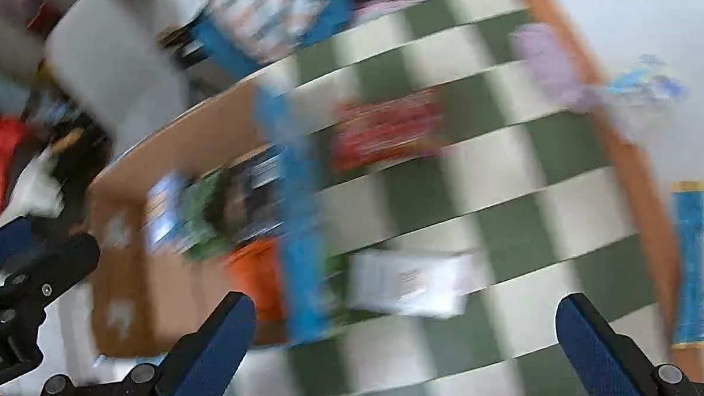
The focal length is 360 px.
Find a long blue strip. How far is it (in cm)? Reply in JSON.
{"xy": [296, 217], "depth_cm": 29.1}
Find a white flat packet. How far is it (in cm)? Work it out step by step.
Location: (408, 281)
Endpoints: (348, 282), (480, 285)
Span in pixels = sqrt((480 - 348)^2 + (285 - 282)^2) = 132 px
True span ≈ 13.3 cm
Depth = focal length * true span / span in pixels = 360 * 13.3 / 132 = 36.3 cm
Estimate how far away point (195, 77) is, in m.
1.085
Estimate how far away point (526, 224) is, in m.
0.342
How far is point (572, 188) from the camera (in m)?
0.339
